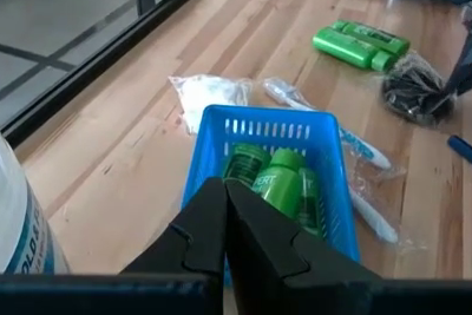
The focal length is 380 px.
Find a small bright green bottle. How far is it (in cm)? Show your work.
Position in the image: (393, 44)
Edges: (340, 21), (407, 50)
Span in the image = √((407 − 340)² + (50 − 21)²) = 73 px
Actual span ≈ 9.6 cm
Depth = focal length × actual span ÷ span in the image = 380 × 9.6 ÷ 73 = 50.0 cm
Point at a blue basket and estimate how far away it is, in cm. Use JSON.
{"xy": [273, 128], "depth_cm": 34.0}
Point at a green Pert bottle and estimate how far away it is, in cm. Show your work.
Position in the image: (333, 43)
Edges: (317, 35), (389, 66)
Span in the image = √((389 − 317)² + (66 − 35)²) = 78 px
Actual span ≈ 9.7 cm
Depth = focal length × actual span ÷ span in the image = 380 × 9.7 ÷ 78 = 47.3 cm
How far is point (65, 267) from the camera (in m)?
0.142
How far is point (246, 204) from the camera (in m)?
0.085
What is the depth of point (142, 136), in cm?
40.5
